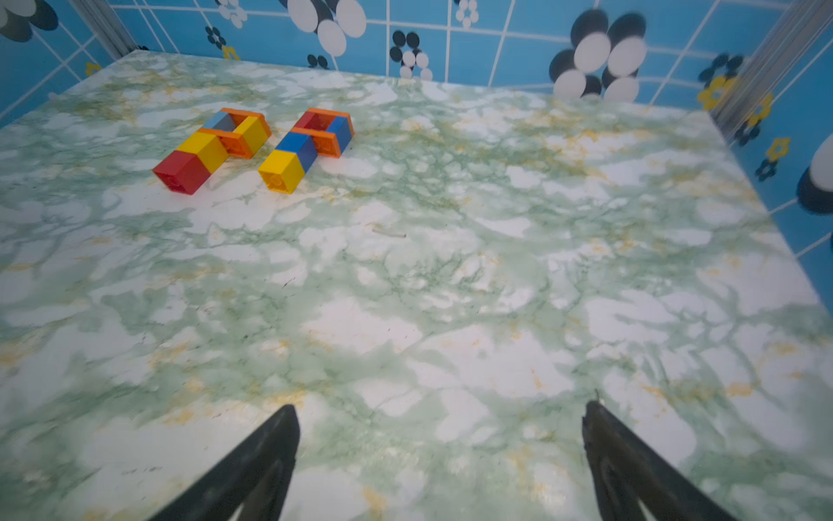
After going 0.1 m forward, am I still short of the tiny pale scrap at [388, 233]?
yes
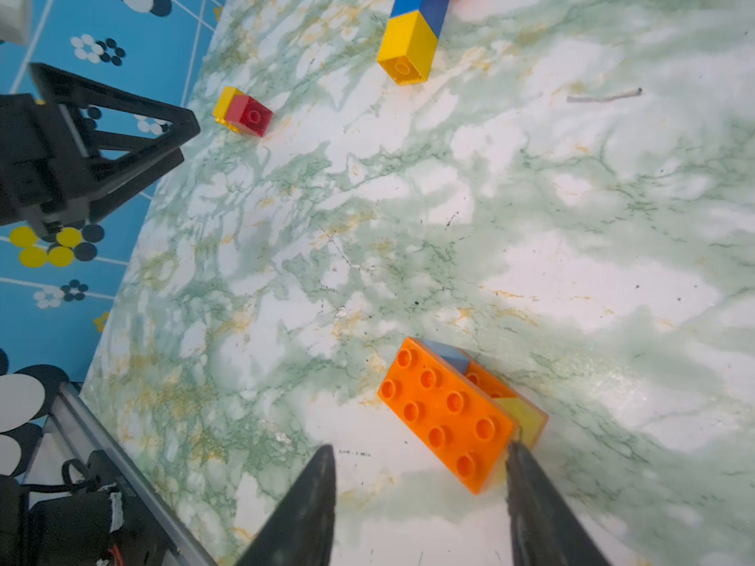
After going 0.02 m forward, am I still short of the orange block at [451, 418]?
yes
